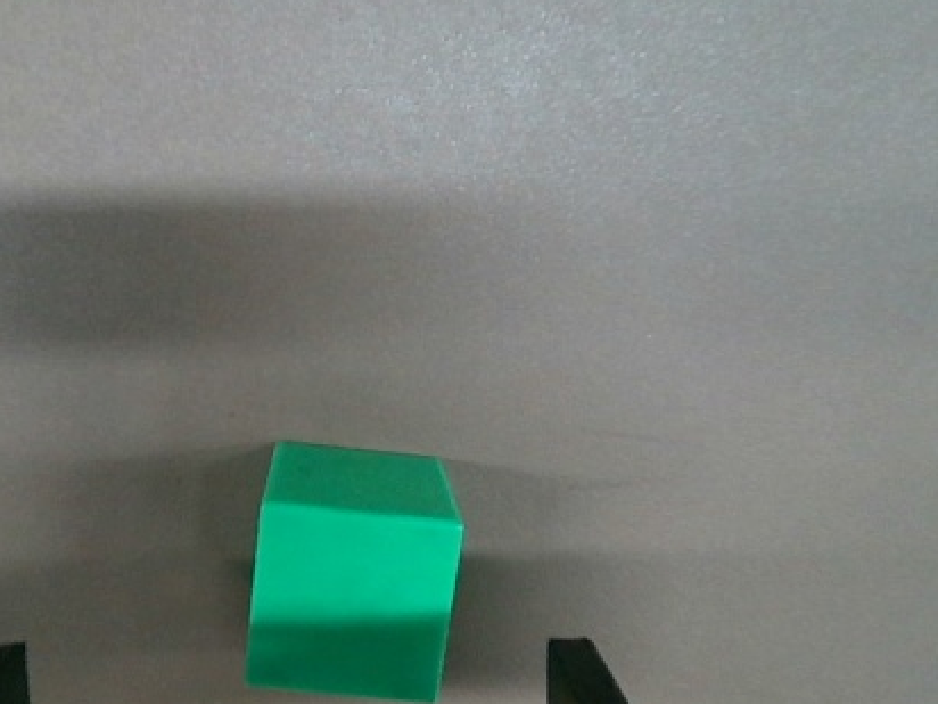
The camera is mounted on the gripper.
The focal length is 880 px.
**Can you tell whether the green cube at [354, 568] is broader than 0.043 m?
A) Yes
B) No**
B)

